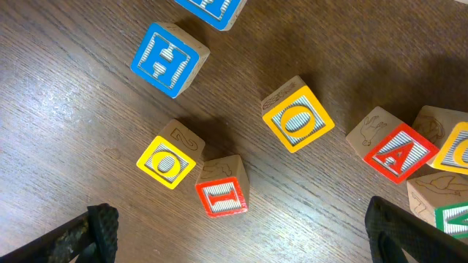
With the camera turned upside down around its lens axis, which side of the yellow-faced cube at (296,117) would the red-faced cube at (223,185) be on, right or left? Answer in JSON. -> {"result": "right"}
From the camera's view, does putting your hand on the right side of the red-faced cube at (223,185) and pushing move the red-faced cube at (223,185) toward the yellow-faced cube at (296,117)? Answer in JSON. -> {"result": "no"}
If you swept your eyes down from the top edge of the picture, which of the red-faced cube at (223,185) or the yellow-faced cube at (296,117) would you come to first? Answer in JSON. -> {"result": "the yellow-faced cube"}
